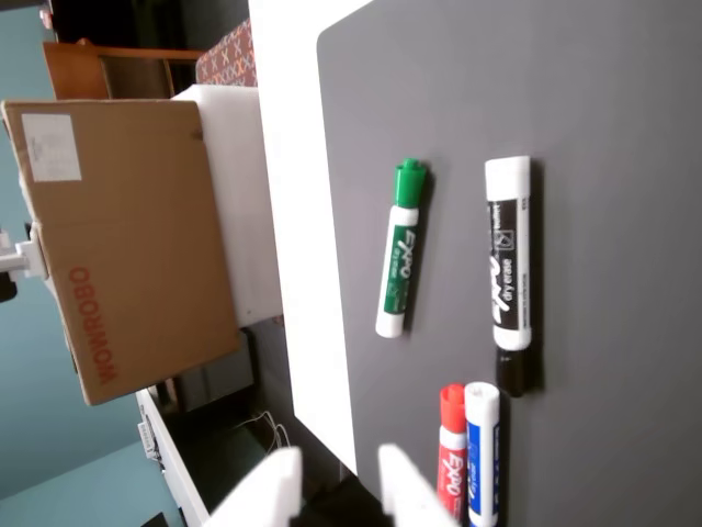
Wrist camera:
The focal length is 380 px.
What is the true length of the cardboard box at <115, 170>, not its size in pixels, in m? Approximately 0.421 m.
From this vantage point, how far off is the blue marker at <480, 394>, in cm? Its depth is about 22.1 cm.
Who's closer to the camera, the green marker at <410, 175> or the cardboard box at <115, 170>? The green marker is closer to the camera.
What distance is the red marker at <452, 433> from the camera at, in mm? 236 mm, roughly.
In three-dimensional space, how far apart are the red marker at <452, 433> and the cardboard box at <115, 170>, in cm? Around 55.9 cm.
